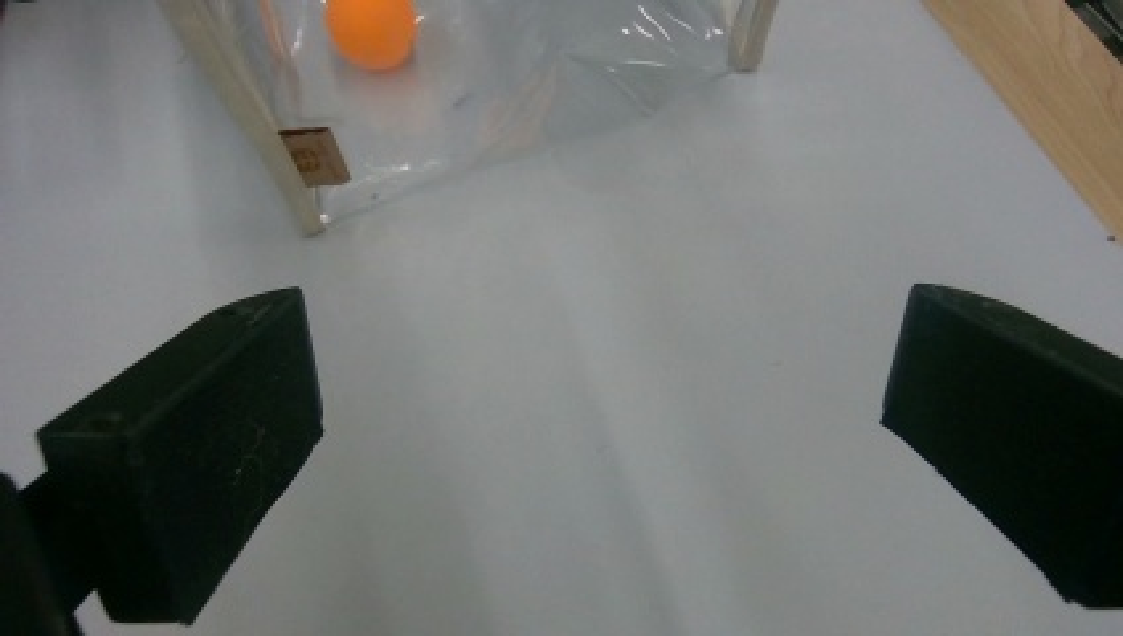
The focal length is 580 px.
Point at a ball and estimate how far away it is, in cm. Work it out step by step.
Pixel: (372, 30)
Opposite edges: (329, 35), (414, 35)
Size in the image = 414 - 329 = 85 px
Actual size ≈ 3.9 cm
Depth = focal length * actual size / size in the image = 580 * 3.9 / 85 = 26.6 cm
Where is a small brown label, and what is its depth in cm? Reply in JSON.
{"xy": [308, 155], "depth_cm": 21.2}
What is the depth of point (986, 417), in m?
0.073
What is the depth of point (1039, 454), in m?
0.067
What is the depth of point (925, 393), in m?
0.082
